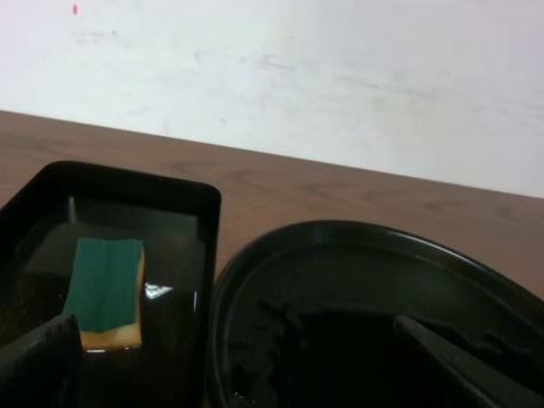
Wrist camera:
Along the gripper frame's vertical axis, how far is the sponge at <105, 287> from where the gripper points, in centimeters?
Shift 10.6 cm down.
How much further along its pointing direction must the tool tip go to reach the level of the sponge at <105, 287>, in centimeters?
15.2 cm forward.
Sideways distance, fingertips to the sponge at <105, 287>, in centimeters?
Looks like 9.6 cm to the left.
